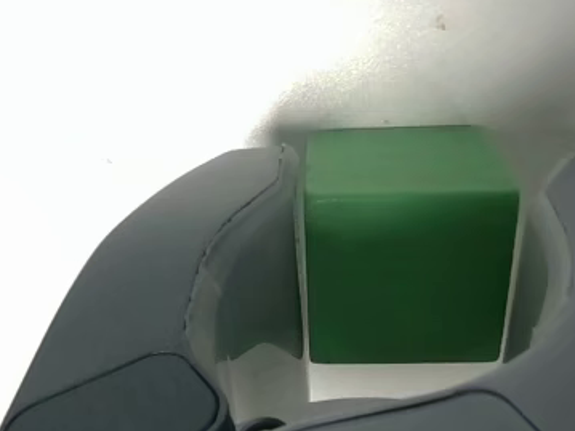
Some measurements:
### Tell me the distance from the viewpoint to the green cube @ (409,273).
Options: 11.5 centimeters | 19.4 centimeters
11.5 centimeters

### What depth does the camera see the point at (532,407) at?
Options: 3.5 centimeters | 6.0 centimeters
6.0 centimeters

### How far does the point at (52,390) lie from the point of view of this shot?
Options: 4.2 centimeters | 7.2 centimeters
7.2 centimeters

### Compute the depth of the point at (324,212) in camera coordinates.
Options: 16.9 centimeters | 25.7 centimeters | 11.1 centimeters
11.1 centimeters

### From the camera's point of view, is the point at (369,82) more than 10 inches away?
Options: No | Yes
No

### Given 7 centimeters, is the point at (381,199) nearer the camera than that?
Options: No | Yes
No

